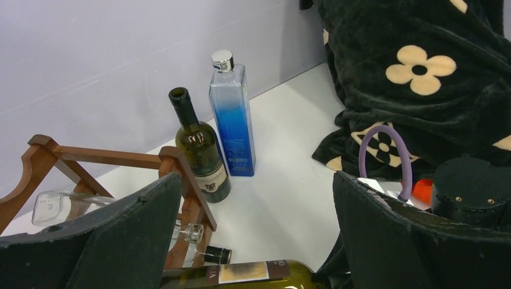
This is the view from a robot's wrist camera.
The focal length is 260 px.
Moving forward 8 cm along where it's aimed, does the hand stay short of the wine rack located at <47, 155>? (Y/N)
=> Y
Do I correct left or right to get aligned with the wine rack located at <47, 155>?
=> Left, as far as I can tell.
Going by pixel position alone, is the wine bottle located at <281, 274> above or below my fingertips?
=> The wine bottle located at <281, 274> appears below the fingertips in the photo.
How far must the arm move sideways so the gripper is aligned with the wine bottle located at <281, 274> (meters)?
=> About 0.028 m right.
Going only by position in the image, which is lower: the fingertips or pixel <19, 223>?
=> Pixel <19, 223> is lower in the image.
